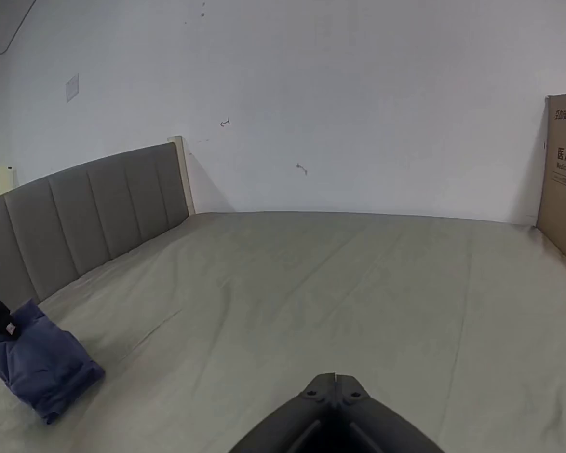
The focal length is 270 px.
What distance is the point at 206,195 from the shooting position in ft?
4.235

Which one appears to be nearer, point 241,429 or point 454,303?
point 241,429

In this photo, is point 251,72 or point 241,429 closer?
point 241,429

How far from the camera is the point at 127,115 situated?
1.338 metres

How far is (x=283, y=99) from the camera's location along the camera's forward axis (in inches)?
39.40

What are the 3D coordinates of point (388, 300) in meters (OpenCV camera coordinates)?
(0.189, 0.132, 0.453)

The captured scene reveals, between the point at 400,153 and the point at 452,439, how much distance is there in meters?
0.889

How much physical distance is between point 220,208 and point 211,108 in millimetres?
453

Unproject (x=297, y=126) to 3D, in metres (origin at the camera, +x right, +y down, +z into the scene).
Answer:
(0.044, -0.382, 1.016)

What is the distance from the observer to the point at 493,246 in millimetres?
607

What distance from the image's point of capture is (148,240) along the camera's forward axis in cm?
106.3

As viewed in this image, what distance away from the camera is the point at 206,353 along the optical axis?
0.391 meters

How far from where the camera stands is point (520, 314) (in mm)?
339

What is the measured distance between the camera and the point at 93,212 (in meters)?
0.838

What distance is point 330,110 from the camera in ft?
3.105

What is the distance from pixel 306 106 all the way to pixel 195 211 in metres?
0.730

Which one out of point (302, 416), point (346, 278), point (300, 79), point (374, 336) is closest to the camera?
point (302, 416)

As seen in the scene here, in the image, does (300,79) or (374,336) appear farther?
(300,79)

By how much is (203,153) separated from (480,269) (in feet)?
3.821

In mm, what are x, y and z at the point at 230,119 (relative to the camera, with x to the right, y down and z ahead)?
(-233, -454, 1117)

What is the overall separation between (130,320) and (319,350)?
399mm

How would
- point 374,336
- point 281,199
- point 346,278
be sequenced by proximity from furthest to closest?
1. point 281,199
2. point 346,278
3. point 374,336

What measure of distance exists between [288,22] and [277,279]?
3.112ft
